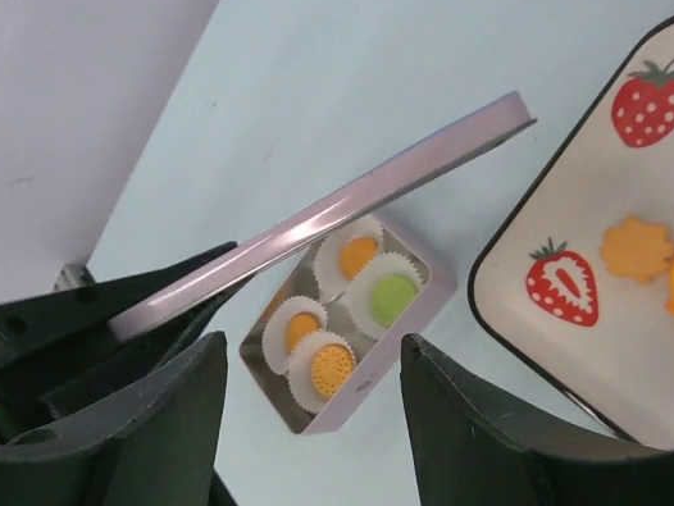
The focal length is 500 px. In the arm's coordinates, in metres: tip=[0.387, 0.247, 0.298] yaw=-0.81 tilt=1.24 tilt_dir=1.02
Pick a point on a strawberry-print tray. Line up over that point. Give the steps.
Strawberry-print tray: pixel (600, 332)
Going straight down, the gripper lands at: (544, 385)
Offset right in the image ≈ 0.042 m
Offset up in the image ≈ 0.034 m
Image right, in the arm's axes = (cos(yaw), sin(yaw)) = (cos(-0.81), sin(-0.81)) = (0.689, -0.724)
Image up, in the arm's axes = (-sin(yaw), cos(yaw)) = (0.724, 0.689)
Move = offset right * image right + offset up * image up = 0.042 * (0.689, -0.724) + 0.034 * (0.724, 0.689) = (0.054, -0.007) m
New position = tip + move = (0.387, 0.247) + (0.054, -0.007) = (0.441, 0.240) m
Distance to move = sqrt(0.054^2 + (-0.007)^2) = 0.054 m
Lined up already (within 0.02 m)? 0.054 >= 0.02, so no
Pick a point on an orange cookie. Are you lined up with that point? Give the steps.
Orange cookie: pixel (332, 363)
Going straight down, the gripper lands at: (544, 385)
Offset right in the image ≈ -0.179 m
Offset up in the image ≈ 0.028 m
Image right, in the arm's axes = (cos(yaw), sin(yaw)) = (cos(-0.81), sin(-0.81)) = (0.689, -0.724)
Image up, in the arm's axes = (-sin(yaw), cos(yaw)) = (0.724, 0.689)
Move = offset right * image right + offset up * image up = -0.179 * (0.689, -0.724) + 0.028 * (0.724, 0.689) = (-0.103, 0.149) m
New position = tip + move = (0.387, 0.247) + (-0.103, 0.149) = (0.284, 0.396) m
Distance to move = sqrt((-0.103)^2 + 0.149^2) = 0.181 m
Lined up (within 0.02 m)? 0.181 >= 0.02, so no
